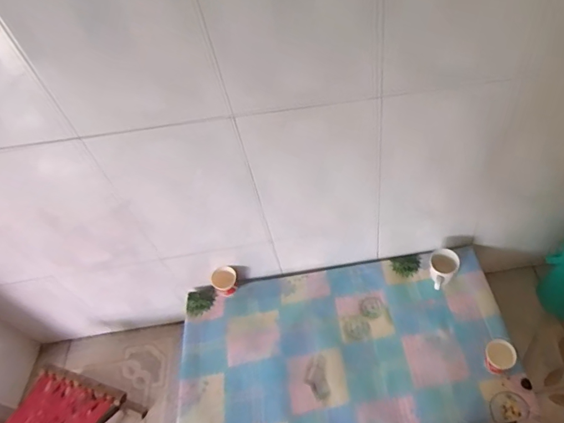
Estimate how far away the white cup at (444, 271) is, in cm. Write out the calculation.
Edges: (441, 248), (441, 289)
Actual span ≈ 11.7 cm
Span in pixels = 289 - 248 = 41 px
Focal length ≈ 430 px
Distance = focal length × actual span / span in pixels = 430 × 11.7 / 41 = 122.7 cm
